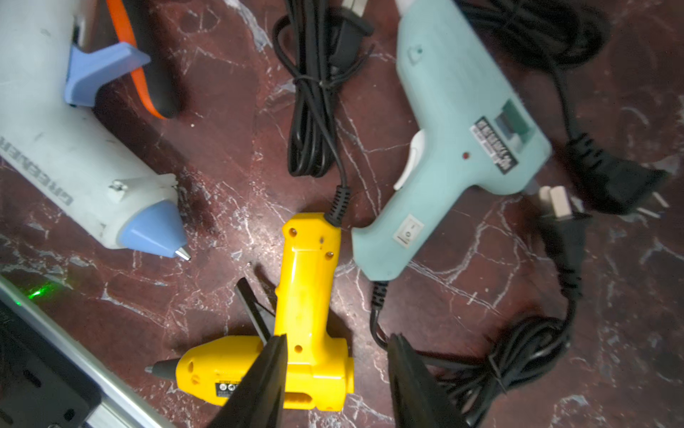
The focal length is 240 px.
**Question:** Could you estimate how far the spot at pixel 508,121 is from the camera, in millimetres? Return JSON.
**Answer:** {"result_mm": 116}

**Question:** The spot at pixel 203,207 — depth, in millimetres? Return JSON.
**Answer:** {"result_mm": 157}

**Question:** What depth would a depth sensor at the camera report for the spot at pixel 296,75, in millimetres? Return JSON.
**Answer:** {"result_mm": 123}

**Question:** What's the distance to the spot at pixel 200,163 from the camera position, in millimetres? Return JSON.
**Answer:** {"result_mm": 153}

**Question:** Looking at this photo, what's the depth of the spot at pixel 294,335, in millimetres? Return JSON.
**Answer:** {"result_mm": 136}

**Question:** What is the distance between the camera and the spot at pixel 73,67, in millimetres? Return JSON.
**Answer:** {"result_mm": 121}

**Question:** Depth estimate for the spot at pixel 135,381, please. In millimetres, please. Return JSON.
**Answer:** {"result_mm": 178}

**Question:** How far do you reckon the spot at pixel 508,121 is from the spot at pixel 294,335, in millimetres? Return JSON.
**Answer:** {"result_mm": 152}

